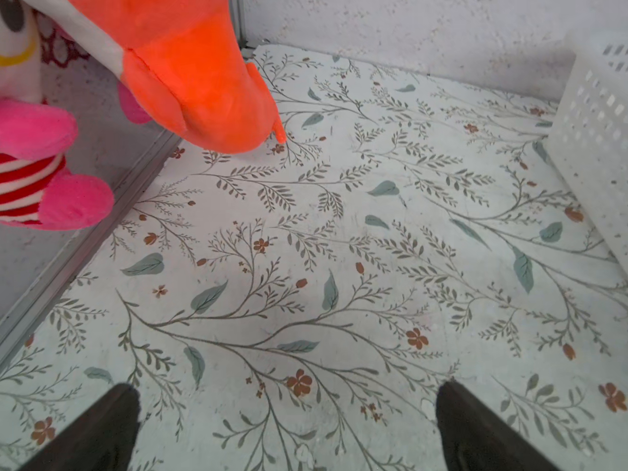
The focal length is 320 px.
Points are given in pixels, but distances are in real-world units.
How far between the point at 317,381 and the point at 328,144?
8.54 inches

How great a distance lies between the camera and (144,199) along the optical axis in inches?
11.34

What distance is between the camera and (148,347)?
22.3 centimetres

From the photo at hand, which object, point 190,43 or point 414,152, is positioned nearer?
point 190,43

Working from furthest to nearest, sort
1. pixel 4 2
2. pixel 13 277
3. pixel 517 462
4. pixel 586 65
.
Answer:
pixel 586 65 > pixel 13 277 > pixel 4 2 > pixel 517 462

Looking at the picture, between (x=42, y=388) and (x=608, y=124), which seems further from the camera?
(x=608, y=124)

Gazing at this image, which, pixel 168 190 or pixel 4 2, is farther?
pixel 168 190

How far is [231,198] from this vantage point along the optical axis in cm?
29.4

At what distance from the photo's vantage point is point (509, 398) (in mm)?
221

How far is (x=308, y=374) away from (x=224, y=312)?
7.4 centimetres

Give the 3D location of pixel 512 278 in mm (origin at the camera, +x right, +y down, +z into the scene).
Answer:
(157, 32, 266)

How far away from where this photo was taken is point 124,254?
10.17 inches

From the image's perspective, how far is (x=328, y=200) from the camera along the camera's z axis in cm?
29.8

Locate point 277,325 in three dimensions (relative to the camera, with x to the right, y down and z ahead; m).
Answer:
(-0.028, 0.061, 0.237)

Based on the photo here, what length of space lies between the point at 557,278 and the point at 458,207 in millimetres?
89

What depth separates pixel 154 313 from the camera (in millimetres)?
235

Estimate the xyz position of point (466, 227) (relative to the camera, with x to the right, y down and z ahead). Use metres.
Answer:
(0.133, -0.007, 0.288)

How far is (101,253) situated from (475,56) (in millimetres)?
468

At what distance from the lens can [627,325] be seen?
0.820 ft

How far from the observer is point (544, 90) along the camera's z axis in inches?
16.29

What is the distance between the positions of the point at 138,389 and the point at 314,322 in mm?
125

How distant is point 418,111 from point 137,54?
306mm

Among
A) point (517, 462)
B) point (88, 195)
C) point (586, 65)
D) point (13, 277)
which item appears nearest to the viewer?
point (517, 462)
